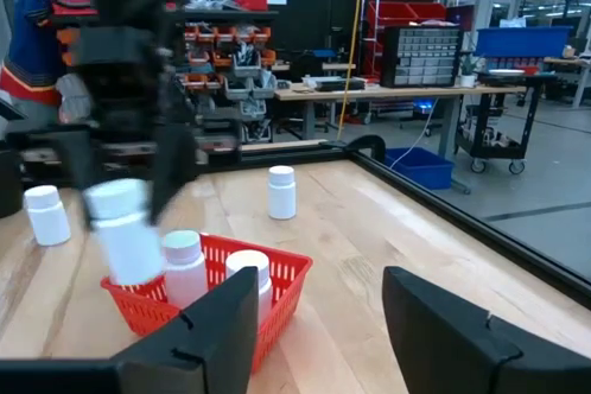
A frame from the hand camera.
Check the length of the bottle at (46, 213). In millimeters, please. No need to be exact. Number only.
74
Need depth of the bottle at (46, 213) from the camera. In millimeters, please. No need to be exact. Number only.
466
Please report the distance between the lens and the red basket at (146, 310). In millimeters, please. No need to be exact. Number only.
296
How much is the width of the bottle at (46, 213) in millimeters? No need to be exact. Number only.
40
